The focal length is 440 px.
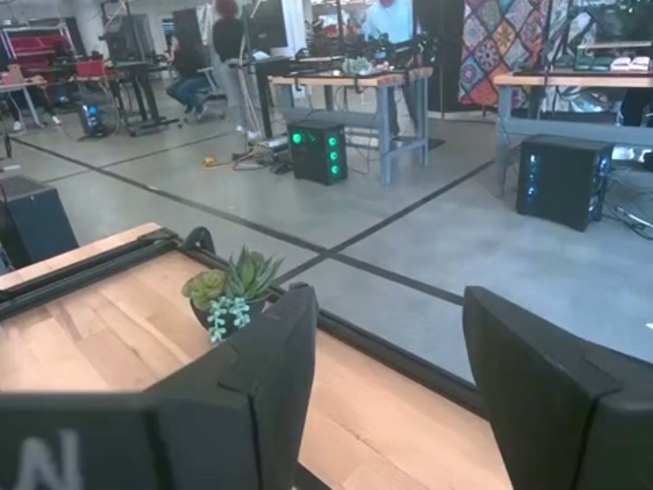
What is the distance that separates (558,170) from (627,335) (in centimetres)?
118.5

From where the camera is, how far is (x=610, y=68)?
2.435 meters

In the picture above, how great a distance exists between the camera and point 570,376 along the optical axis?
0.062m

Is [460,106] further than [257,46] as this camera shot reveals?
Yes

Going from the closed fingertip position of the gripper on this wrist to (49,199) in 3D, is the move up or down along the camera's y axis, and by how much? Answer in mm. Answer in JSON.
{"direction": "up", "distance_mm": 273}

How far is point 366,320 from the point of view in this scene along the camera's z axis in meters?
2.022

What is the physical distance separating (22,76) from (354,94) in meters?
4.208

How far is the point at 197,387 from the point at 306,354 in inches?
1.48

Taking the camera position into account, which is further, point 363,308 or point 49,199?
point 49,199

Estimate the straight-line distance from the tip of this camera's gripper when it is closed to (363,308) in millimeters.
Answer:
2020

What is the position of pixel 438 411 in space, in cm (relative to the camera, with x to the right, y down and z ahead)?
(11.8, 17.5, 46.1)

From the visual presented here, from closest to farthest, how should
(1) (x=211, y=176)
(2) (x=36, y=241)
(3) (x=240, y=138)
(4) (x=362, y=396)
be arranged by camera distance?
(4) (x=362, y=396), (2) (x=36, y=241), (1) (x=211, y=176), (3) (x=240, y=138)

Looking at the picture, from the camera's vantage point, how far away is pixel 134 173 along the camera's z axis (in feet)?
15.041

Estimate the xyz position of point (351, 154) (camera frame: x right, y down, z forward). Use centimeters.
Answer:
(23.9, -84.5, 413.9)

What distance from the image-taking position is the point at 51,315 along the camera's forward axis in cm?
72.9

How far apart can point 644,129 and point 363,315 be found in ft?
6.208

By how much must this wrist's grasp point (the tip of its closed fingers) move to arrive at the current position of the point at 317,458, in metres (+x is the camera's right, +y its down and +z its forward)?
(-0.024, 0.188, 0.321)

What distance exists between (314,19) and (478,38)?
7.330 ft

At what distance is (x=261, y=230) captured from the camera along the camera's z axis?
3053mm

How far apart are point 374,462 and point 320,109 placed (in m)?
3.778

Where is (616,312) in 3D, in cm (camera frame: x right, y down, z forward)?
(125.0, 29.0, 183.9)

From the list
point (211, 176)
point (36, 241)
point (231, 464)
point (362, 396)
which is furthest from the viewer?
point (211, 176)

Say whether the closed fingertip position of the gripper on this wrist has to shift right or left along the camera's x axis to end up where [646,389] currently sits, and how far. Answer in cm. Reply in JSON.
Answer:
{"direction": "right", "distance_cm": 2.8}

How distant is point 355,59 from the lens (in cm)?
340.0

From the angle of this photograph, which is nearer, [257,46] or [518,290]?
[518,290]

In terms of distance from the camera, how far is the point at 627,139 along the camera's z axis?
2.430 m

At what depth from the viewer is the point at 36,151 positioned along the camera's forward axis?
5.447 m
